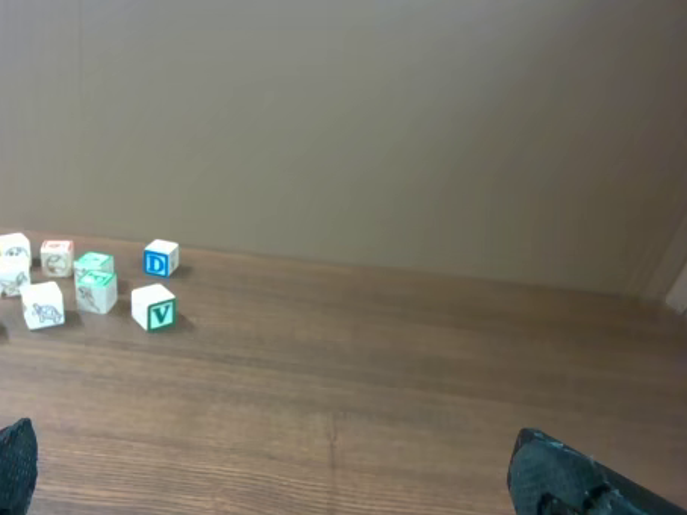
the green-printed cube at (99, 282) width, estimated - 3.5 cm
